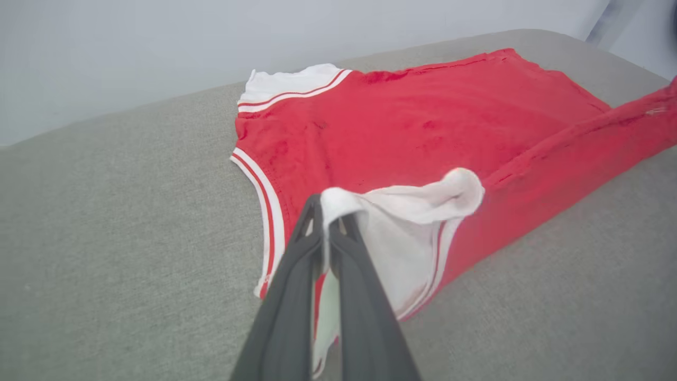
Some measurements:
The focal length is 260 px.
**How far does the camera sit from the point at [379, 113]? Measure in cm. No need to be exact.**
31 centimeters

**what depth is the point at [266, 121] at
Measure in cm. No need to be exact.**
29 centimeters

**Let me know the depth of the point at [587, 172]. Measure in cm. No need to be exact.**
25 centimeters

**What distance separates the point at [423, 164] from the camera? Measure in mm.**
251 millimeters

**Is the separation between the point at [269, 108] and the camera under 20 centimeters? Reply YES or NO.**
NO

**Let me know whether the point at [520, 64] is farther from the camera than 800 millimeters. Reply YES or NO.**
NO

